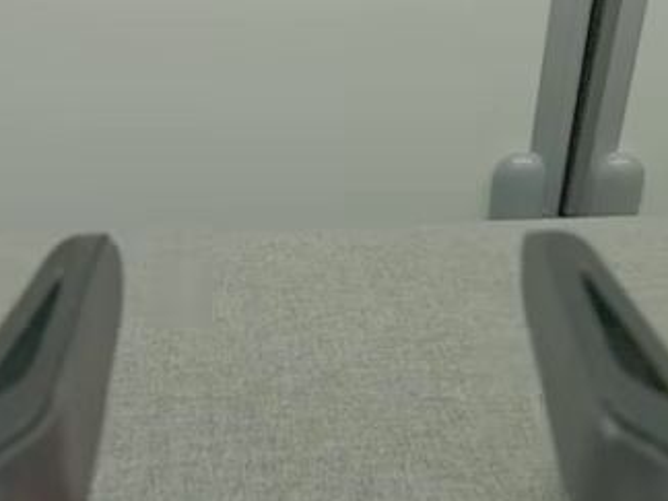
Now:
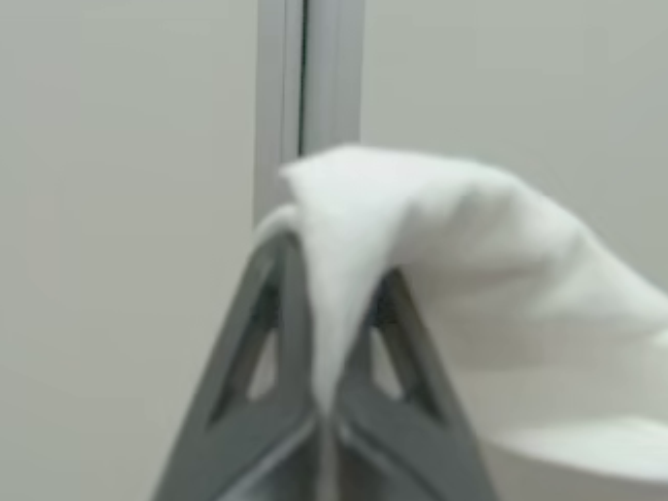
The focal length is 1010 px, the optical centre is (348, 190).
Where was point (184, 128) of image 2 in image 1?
out of view
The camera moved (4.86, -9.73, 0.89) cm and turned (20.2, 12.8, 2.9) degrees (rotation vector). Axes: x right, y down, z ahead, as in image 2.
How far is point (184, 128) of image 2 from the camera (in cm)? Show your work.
Match in image 1: out of view, so can't triangulate
Depth ≈ 65.4 cm
